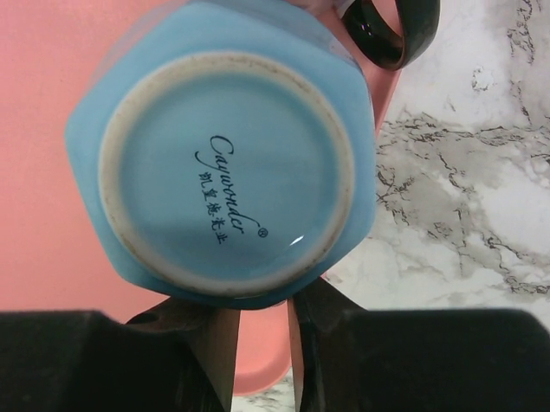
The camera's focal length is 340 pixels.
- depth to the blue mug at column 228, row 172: 65mm
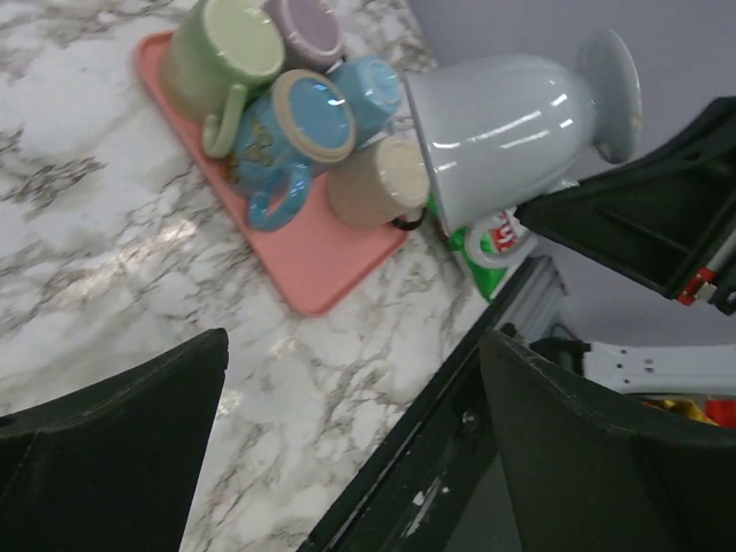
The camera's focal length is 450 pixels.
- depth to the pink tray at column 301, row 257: 479mm
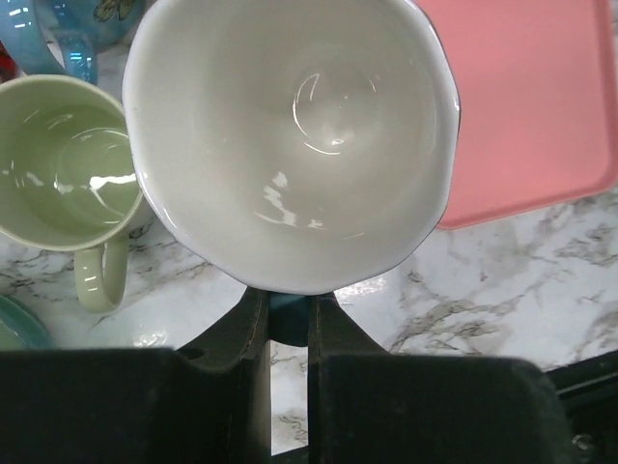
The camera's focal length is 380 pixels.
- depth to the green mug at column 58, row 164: 261mm
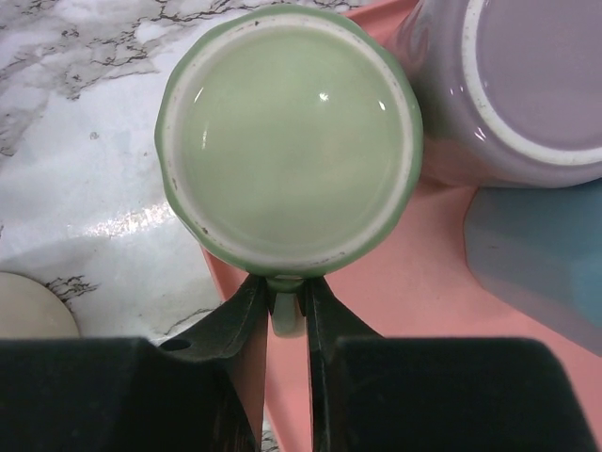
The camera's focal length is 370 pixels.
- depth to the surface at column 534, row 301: 150mm
